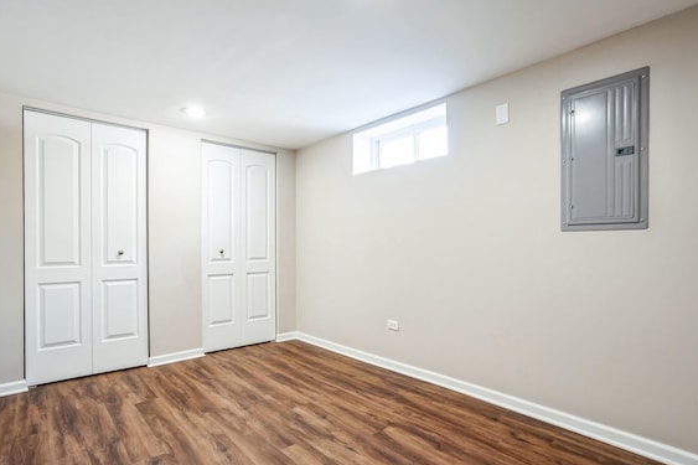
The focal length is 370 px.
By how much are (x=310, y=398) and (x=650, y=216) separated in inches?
99.3

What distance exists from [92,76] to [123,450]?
251cm

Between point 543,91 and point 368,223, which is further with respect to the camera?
point 368,223

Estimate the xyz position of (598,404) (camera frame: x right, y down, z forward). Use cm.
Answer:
(151, 105, 224)

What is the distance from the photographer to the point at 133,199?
11.9 ft

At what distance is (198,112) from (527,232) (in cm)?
297

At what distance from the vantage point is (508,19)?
2.07 m

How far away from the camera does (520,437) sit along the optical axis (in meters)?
2.23

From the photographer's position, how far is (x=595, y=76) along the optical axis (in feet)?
7.58

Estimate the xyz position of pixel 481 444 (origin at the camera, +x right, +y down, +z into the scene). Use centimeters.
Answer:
(78, 125, 215)

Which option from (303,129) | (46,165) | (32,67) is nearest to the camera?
(32,67)

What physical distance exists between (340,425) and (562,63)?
2768mm

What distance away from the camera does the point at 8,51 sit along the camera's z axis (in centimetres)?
233

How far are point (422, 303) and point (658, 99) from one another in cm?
209

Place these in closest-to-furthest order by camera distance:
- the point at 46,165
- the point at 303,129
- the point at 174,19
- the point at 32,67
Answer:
the point at 174,19
the point at 32,67
the point at 46,165
the point at 303,129

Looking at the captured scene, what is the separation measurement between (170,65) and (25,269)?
2.12m

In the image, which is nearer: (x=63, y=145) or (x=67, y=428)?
(x=67, y=428)

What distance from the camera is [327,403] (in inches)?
108

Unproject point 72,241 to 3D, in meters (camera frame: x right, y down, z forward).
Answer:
(-2.47, 0.08, 3.27)

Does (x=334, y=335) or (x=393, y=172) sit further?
(x=334, y=335)

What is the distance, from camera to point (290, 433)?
2.29 m

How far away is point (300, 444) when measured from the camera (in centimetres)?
216

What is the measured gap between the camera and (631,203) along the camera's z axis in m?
2.15
